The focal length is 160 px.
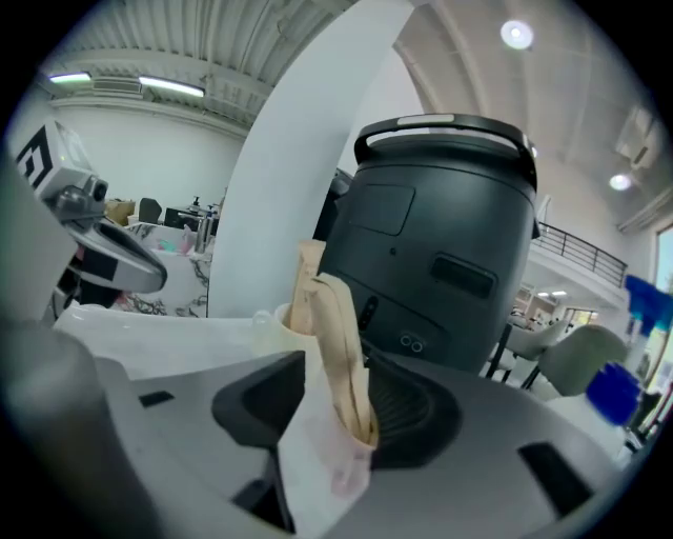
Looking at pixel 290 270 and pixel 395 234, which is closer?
pixel 395 234

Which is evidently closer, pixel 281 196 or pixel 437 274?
pixel 437 274

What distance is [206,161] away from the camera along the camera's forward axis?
220.7 cm

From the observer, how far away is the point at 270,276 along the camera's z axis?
40.9 centimetres

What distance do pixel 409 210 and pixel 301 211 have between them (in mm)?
267

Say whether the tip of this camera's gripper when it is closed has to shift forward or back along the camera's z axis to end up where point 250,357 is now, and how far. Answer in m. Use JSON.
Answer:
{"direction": "forward", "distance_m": 0.099}

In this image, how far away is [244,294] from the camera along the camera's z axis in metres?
0.38

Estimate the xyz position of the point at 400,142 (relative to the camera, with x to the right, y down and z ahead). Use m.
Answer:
(0.170, -0.349, 0.344)

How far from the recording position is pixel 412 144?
31.7cm

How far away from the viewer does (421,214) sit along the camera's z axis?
301mm

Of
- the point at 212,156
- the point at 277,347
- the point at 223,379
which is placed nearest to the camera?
the point at 223,379

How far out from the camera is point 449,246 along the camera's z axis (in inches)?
10.33

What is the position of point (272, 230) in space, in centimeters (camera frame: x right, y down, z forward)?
(-16.0, -10.2, 37.0)

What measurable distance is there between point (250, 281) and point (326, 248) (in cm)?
24.3

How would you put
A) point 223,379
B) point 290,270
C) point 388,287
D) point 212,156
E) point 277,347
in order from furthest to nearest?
point 212,156, point 290,270, point 388,287, point 277,347, point 223,379

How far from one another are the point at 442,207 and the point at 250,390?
0.38 meters

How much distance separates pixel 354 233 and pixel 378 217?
2.96 inches

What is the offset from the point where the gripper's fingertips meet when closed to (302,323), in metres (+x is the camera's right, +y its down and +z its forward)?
(-0.043, 0.021, 0.108)

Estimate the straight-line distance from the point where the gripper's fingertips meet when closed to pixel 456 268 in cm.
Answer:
27.5

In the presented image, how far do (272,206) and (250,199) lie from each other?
5.5cm

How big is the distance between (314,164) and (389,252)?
0.972 ft

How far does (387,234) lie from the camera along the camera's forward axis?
34.8 cm

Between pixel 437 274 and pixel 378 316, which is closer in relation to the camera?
pixel 437 274

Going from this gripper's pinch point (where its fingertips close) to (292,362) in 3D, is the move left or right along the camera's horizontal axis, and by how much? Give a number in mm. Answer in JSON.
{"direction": "left", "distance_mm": 19}

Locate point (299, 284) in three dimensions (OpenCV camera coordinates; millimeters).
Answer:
(-56, 20, 226)

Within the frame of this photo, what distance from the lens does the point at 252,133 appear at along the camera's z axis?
25.7 centimetres

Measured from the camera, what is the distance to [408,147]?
0.33 metres
